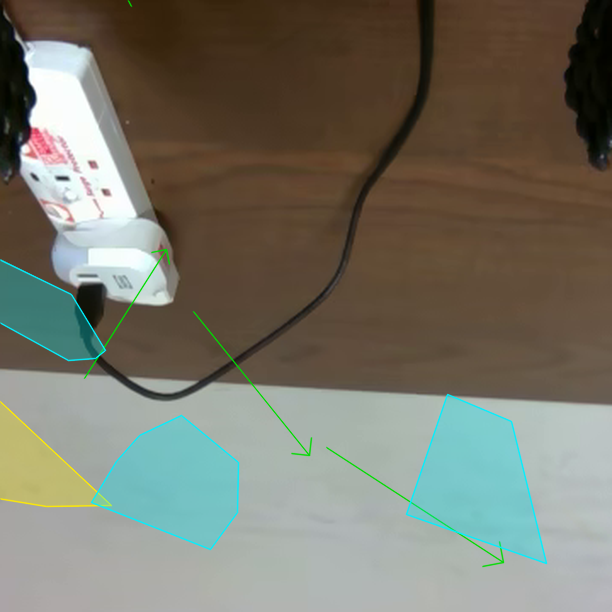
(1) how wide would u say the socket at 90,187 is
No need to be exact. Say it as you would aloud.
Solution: six centimetres
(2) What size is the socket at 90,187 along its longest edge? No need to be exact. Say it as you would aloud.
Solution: fifteen centimetres
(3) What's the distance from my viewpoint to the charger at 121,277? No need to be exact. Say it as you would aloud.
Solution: thirty-four centimetres
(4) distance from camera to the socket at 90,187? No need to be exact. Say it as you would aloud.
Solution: thirty-one centimetres
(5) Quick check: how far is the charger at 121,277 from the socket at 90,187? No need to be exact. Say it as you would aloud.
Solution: six centimetres
